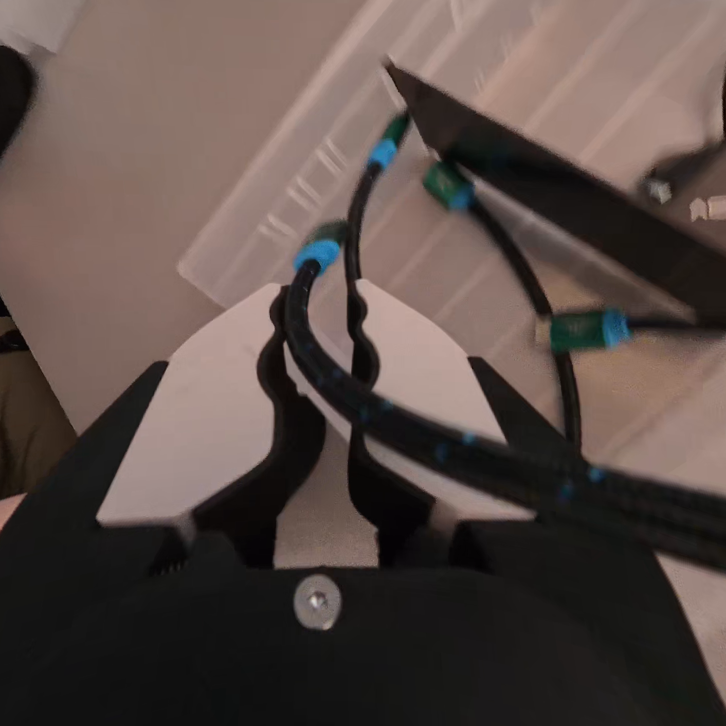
I want to know how far the blue-collared plug seen at (319, 244) is from the camera. Reply in plain English. Measured from the camera, the blue-collared plug seen at (319, 244) is 13.5 cm away.
how far away is pixel (505, 88) from the camera in this shot
Reply in plain English. The distance between the lens and pixel (505, 88) is 23.3 cm.
distance from pixel (521, 171) to the blue-collared plug seen at (319, 244)? Reply in plain English. The actual distance between pixel (521, 171) and the blue-collared plug seen at (319, 244) is close to 11.0 cm.
Tell me the distance between pixel (696, 602) and pixel (210, 231). Reply in plain English. The 3D distance between pixel (696, 602) and pixel (210, 231) comes to 27.1 cm.
camera distance: pixel (210, 231) less than pixel (635, 74)? (Y/N) Y.
Relative to the camera, is pixel (521, 171) farther off than pixel (289, 516)? (Y/N) N.
